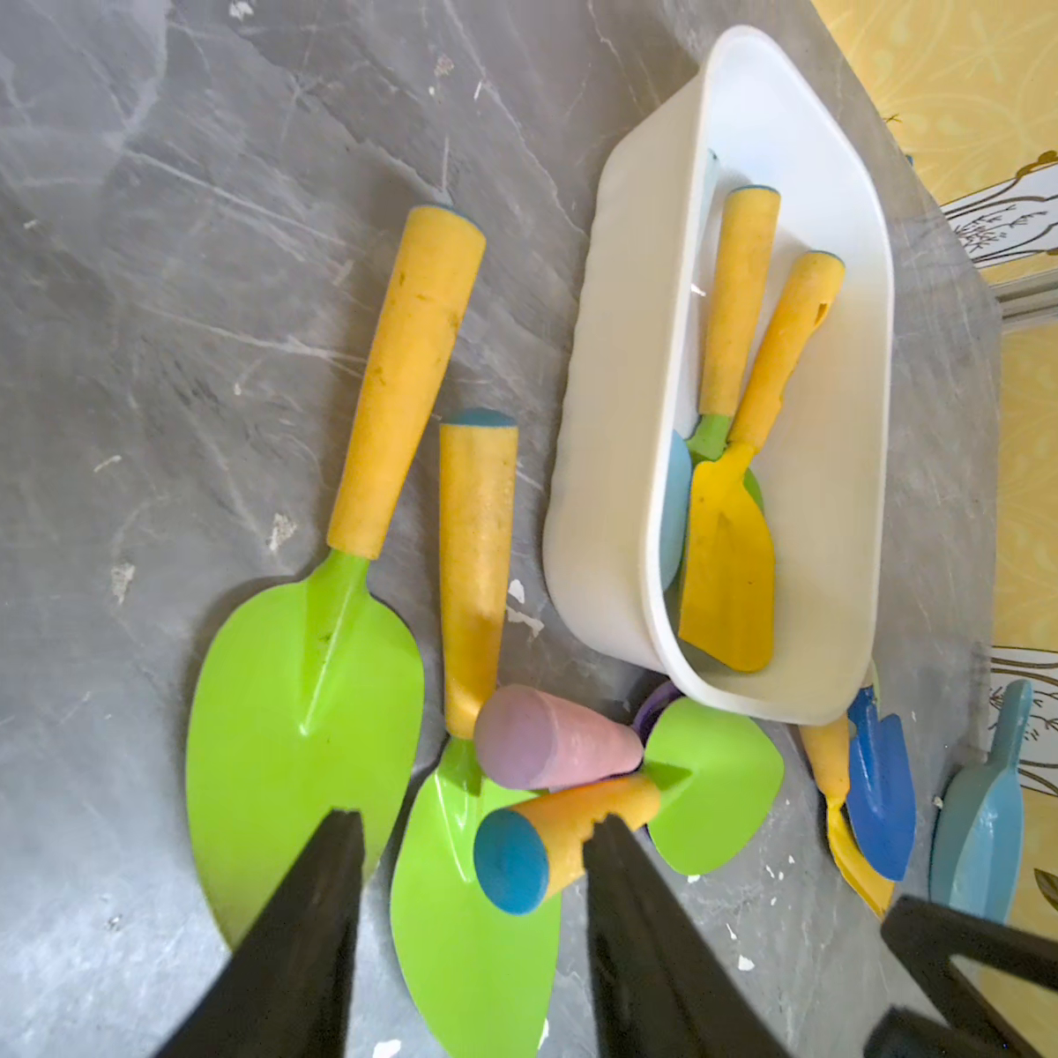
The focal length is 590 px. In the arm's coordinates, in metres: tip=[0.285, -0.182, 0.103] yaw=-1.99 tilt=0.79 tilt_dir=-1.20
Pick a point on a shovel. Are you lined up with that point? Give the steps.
Shovel: pixel (309, 696)
Where the gripper would land if it went straight down: (269, 715)
Offset right in the image ≈ 0.013 m
Offset up in the image ≈ 0.003 m
Image right, in the arm's axes = (cos(yaw), sin(yaw)) = (cos(-1.99), sin(-1.99)) = (-0.407, -0.913)
Image up, in the arm's axes = (-sin(yaw), cos(yaw)) = (0.913, -0.407)
Move = offset right × image right + offset up × image up = 0.013 × (-0.407, -0.913) + 0.003 × (0.913, -0.407) = (-0.003, -0.013) m
New position = tip + move = (0.285, -0.182) + (-0.003, -0.013) = (0.282, -0.195) m
Distance to move = √((-0.003)² + (-0.013)²) = 0.013 m
Lined up (within 0.02 m)? 0.013 < 0.02, so yes
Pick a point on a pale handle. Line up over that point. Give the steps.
Pale handle: pixel (437, 262)
Where the gripper would land if it went straight down: (269, 715)
Offset right in the image ≈ 0.037 m
Offset up in the image ≈ 0.124 m
Image right, in the arm's axes = (cos(yaw), sin(yaw)) = (cos(-1.99), sin(-1.99)) = (-0.407, -0.913)
Image up, in the arm's axes = (-sin(yaw), cos(yaw)) = (0.913, -0.407)
Move = offset right × image right + offset up × image up = 0.037 × (-0.407, -0.913) + 0.124 × (0.913, -0.407) = (0.098, -0.084) m
New position = tip + move = (0.285, -0.182) + (0.098, -0.084) = (0.383, -0.266) m
Distance to move = √(0.098² + (-0.084)²) = 0.129 m
Lined up to begin with (within 0.02 m)? 0.129 ≥ 0.02, so no
